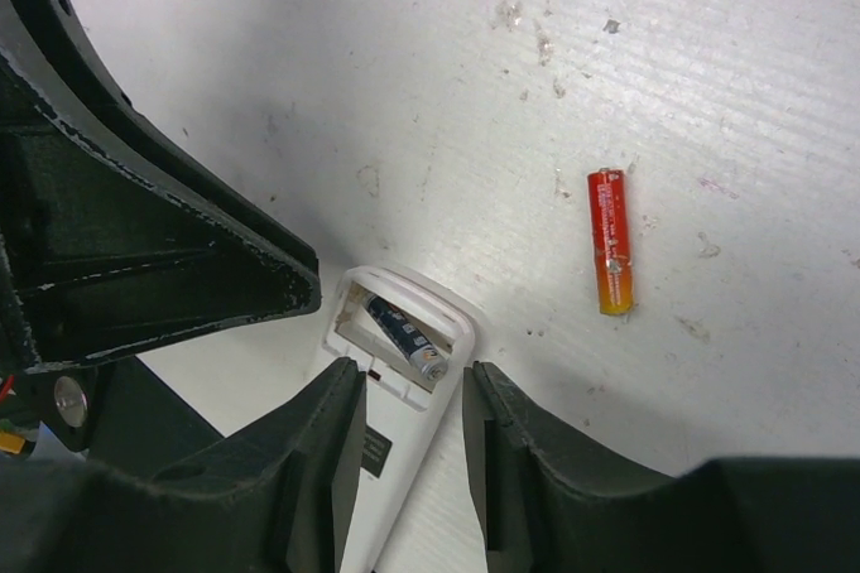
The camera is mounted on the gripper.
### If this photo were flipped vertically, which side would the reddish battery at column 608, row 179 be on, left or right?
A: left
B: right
B

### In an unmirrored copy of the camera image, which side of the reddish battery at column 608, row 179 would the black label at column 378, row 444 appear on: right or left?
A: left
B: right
A

